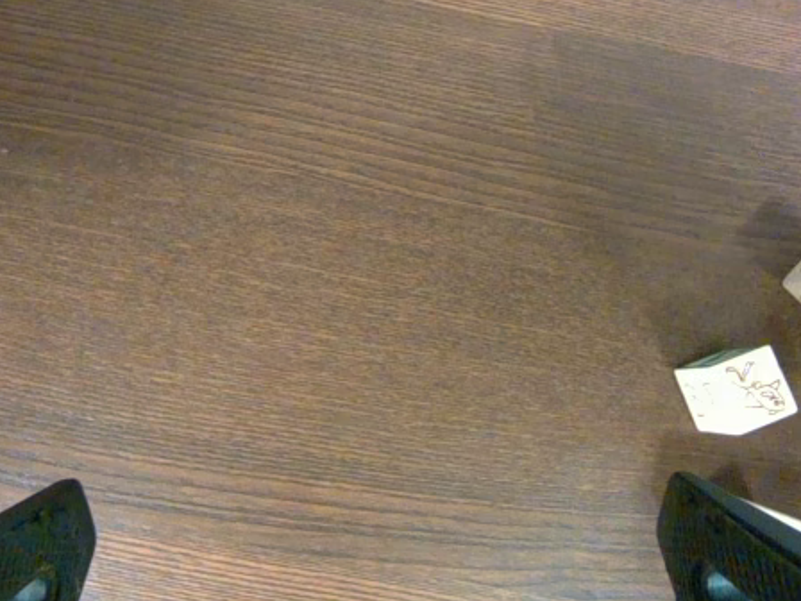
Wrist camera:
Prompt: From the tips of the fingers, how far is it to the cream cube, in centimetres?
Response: 21.2 centimeters

